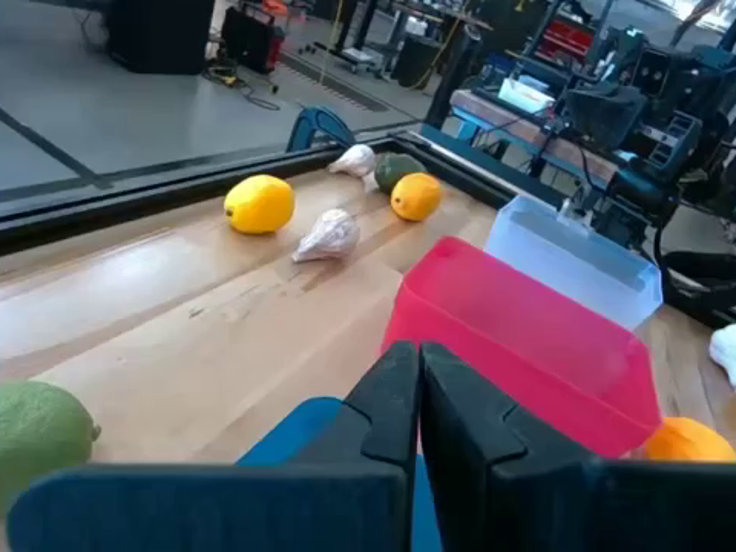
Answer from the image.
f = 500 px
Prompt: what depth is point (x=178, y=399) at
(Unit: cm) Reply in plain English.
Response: In camera coordinates, point (x=178, y=399) has a depth of 27 cm.

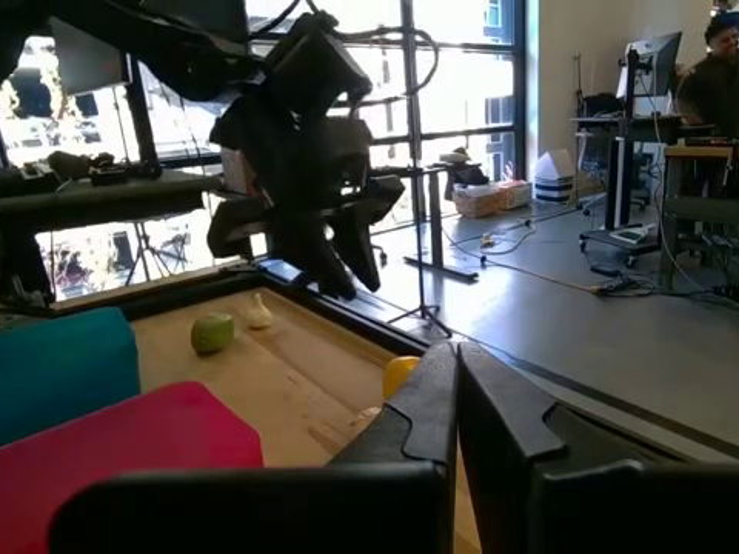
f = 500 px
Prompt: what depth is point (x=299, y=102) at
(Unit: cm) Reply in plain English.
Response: In camera coordinates, point (x=299, y=102) has a depth of 43 cm.

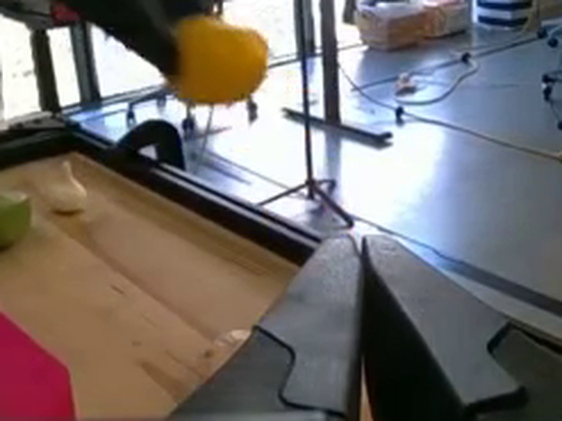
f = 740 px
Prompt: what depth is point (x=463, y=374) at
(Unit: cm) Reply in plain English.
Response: In camera coordinates, point (x=463, y=374) has a depth of 7 cm.

